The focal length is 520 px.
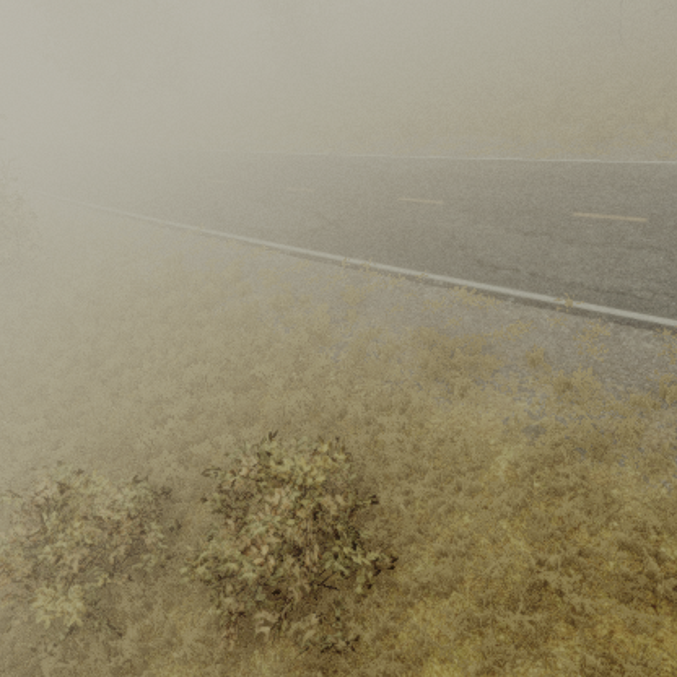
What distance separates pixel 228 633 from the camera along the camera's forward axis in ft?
25.4

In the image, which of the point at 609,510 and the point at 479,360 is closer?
the point at 609,510

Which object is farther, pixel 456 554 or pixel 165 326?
pixel 165 326

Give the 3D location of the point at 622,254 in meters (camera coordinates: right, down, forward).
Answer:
(6.79, -2.07, 12.62)

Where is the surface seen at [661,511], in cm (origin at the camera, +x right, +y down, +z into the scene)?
(491, 258, 851)

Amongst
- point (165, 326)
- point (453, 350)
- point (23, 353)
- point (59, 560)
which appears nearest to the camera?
point (59, 560)

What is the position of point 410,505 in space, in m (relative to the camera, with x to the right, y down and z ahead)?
(1.26, 2.89, 9.69)

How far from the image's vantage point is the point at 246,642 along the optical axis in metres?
8.53

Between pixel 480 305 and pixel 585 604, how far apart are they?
6844 mm

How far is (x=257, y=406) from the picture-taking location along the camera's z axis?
12173 millimetres

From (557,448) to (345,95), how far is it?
27330 millimetres

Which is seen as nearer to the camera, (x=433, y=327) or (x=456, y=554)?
(x=456, y=554)

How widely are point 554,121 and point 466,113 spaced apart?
3.63 meters

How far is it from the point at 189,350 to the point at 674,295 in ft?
38.5

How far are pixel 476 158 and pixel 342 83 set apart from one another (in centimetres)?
1840

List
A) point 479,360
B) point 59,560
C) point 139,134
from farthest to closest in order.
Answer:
point 139,134 → point 479,360 → point 59,560

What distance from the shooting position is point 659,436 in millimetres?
9246

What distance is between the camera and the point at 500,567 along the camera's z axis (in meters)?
8.06

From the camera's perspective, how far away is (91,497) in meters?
9.00

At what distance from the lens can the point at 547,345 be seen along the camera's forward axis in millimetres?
11420
